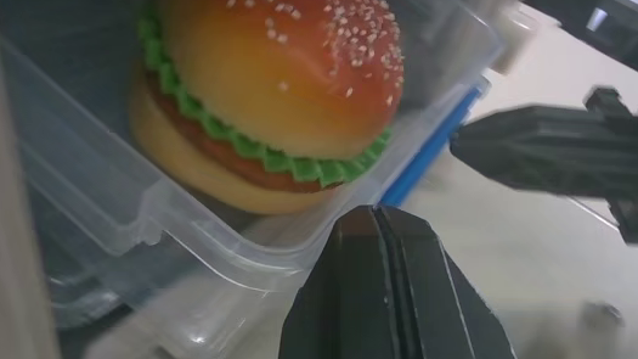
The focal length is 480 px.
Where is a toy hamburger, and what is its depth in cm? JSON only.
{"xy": [267, 88], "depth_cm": 14.7}
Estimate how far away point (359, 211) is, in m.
0.086
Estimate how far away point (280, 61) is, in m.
0.144
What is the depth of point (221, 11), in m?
0.144
